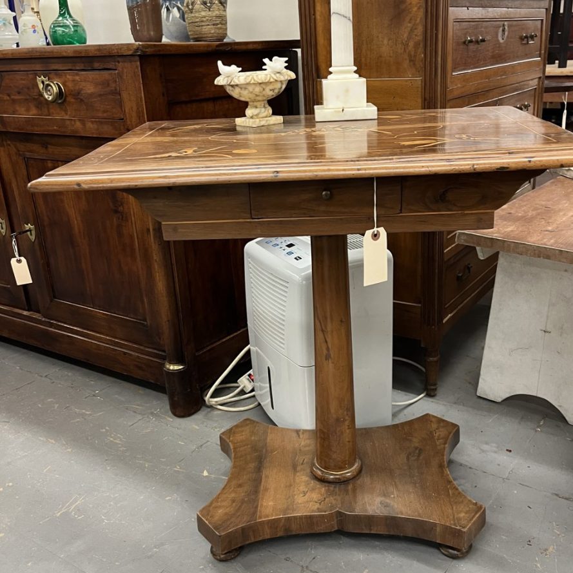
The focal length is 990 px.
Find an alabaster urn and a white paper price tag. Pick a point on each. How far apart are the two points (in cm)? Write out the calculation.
Alabaster urn: at (256, 90), depth: about 172.6 cm
White paper price tag: at (375, 256), depth: about 150.1 cm
Difference in the image plane: about 35.8 cm
Depth difference = 172.6 - 150.1 = 22.5 cm
Total distance = sqrt(difference in the image plane^2 + depth difference^2) = sqrt(35.8^2 + 22.5^2) = 42.3 cm
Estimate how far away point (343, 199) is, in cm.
149.0
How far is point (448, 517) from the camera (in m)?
1.721
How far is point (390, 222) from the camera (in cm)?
151.0
